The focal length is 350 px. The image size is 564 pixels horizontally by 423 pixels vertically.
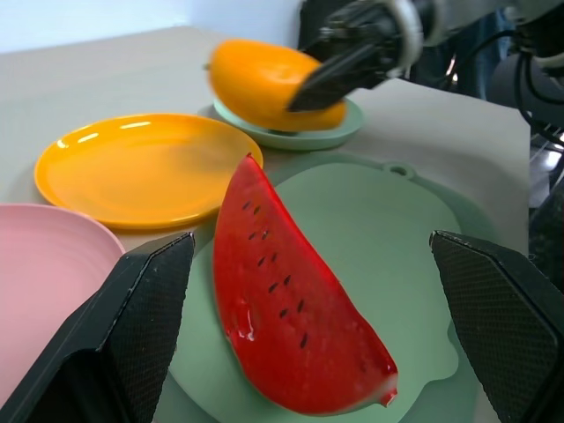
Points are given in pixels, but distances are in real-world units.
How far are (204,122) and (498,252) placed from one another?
36.4cm

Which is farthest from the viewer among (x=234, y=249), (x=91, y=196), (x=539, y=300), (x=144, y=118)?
(x=144, y=118)

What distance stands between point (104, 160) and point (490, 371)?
34.6 centimetres

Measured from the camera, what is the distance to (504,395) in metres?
0.07

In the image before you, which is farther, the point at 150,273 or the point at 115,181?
the point at 115,181

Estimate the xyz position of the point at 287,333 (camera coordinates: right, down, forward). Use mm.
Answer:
(2, 45, 131)

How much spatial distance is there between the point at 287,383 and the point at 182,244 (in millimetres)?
67

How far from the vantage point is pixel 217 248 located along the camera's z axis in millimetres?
188

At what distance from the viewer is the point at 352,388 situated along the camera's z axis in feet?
0.34

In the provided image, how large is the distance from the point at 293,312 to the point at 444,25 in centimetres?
25.2

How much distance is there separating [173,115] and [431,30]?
27.7 cm

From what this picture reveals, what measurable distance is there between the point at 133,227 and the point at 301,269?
16.3cm

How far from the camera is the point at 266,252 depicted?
156 mm

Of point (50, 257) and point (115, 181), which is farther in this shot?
point (115, 181)

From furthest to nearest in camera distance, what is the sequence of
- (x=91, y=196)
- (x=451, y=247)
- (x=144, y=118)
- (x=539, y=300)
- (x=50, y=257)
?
(x=144, y=118)
(x=91, y=196)
(x=50, y=257)
(x=451, y=247)
(x=539, y=300)

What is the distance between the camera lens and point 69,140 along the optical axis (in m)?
0.33

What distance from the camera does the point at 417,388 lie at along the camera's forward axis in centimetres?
18.6

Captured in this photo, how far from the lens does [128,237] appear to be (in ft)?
0.83

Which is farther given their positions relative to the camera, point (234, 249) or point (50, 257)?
point (50, 257)

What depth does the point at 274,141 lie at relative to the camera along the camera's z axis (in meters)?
0.38

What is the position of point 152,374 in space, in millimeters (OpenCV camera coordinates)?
(-27, 33, 71)

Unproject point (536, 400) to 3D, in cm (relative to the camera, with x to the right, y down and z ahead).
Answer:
(4.5, 3.3, 6.1)

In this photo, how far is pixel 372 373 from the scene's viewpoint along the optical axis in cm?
9.8
